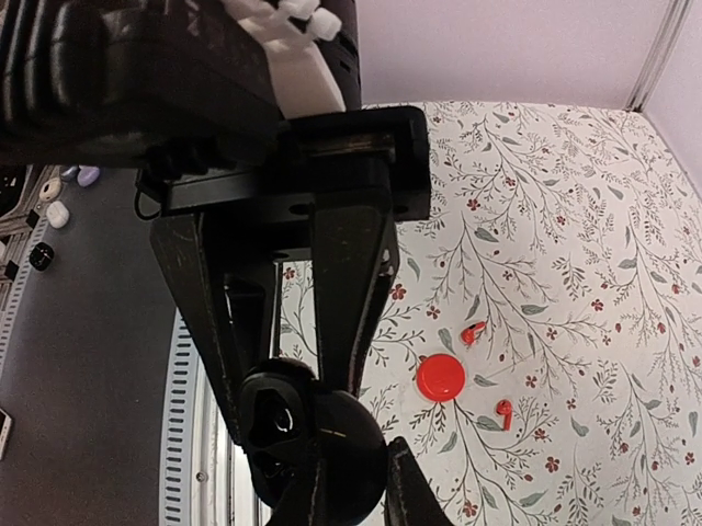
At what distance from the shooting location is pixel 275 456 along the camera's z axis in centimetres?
9.5

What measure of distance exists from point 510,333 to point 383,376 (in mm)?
147

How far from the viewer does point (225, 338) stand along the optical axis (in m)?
0.111

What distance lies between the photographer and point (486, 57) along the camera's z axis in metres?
0.576

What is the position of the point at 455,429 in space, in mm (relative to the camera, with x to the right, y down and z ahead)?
(102, 166, 336)

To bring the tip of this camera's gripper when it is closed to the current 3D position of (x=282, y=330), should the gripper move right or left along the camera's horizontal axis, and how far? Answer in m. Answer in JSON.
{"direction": "left", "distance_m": 0.079}

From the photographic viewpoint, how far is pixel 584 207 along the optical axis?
1.512 ft

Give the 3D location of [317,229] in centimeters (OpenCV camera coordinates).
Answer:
(-0.9, -0.8, 10.1)

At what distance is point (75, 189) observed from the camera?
0.560 m

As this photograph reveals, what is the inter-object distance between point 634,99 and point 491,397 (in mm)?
733

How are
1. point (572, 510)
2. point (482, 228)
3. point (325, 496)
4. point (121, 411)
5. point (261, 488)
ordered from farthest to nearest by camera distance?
1. point (482, 228)
2. point (121, 411)
3. point (572, 510)
4. point (261, 488)
5. point (325, 496)

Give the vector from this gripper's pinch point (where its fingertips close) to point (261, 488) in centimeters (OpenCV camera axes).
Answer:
(-2.9, 1.6, 0.3)

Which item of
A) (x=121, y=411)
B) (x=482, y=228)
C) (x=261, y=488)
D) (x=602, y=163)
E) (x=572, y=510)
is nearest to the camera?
(x=261, y=488)

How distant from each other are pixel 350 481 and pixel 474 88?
0.715 m

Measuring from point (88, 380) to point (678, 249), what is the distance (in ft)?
2.767

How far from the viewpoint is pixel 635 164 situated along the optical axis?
502 millimetres

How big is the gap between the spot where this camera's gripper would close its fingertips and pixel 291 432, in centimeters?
1.9

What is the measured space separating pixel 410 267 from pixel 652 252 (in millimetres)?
360

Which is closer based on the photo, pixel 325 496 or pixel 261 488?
pixel 325 496

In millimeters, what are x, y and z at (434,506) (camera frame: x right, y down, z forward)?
(16, 47, 60)

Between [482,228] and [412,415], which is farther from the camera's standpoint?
[482,228]

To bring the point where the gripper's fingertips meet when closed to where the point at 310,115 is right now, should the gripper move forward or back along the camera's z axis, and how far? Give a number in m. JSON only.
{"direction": "forward", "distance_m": 0.019}

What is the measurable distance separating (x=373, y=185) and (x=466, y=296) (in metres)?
0.337

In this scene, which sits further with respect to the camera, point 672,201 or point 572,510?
point 672,201

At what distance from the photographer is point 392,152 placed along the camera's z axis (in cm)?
10.9

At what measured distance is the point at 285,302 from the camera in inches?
16.55

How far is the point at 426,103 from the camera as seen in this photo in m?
0.592
